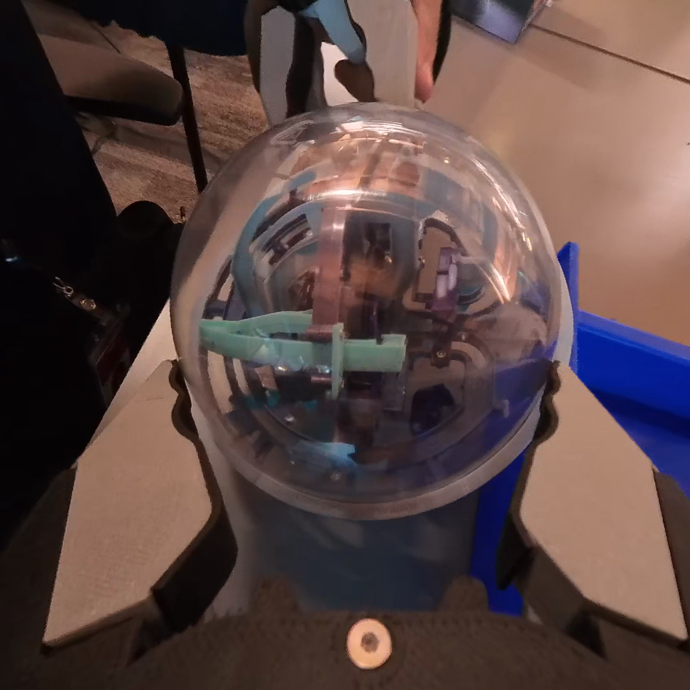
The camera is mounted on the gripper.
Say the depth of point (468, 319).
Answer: 11.0 centimeters.
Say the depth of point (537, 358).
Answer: 11.3 centimeters.
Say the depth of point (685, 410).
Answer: 25.6 centimeters.
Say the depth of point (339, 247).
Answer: 11.0 centimeters.
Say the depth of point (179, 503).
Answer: 7.3 centimeters.
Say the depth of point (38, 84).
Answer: 29.5 centimeters.
